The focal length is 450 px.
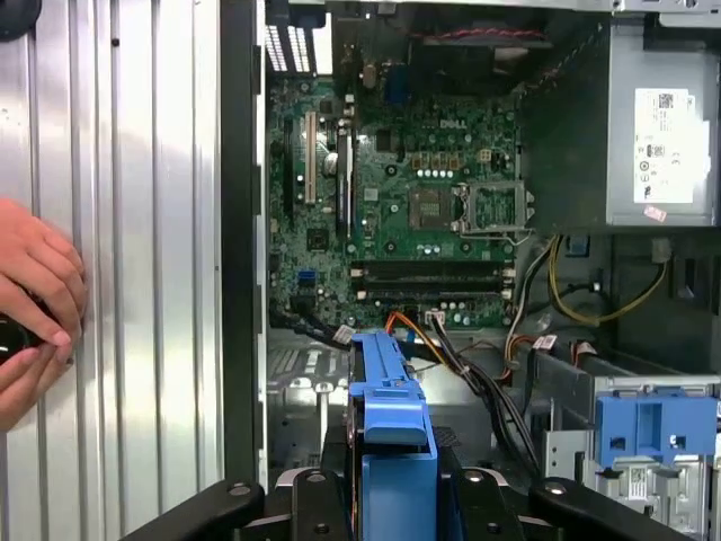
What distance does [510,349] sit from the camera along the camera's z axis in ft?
1.42

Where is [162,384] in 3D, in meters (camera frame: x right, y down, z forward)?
(-0.200, 0.112, 0.457)

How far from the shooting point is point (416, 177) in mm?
439

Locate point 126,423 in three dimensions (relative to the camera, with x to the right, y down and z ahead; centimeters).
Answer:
(-23.8, 15.2, 45.7)

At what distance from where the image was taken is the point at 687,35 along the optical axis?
0.30 metres

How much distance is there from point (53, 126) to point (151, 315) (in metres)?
0.21

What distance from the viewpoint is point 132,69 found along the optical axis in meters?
0.44

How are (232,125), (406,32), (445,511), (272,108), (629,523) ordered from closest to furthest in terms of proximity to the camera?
(629,523) → (445,511) → (232,125) → (406,32) → (272,108)

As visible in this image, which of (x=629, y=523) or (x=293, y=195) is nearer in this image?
(x=629, y=523)

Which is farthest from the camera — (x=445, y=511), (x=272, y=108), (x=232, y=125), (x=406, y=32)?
(x=272, y=108)

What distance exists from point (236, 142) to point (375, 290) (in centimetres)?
20.5

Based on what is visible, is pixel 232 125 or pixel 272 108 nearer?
pixel 232 125

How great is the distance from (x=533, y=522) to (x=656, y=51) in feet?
1.09

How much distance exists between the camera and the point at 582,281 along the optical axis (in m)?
0.46

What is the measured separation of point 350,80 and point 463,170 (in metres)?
0.14

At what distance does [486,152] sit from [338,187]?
0.16 m

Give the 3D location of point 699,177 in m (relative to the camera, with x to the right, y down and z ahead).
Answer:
(0.237, -0.068, 0.307)

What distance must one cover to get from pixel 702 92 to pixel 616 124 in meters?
0.06

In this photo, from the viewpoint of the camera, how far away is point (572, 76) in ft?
1.15

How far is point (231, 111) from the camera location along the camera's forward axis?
10.84 inches

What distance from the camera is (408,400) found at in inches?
5.56

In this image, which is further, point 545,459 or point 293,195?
point 293,195

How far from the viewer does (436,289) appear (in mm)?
438
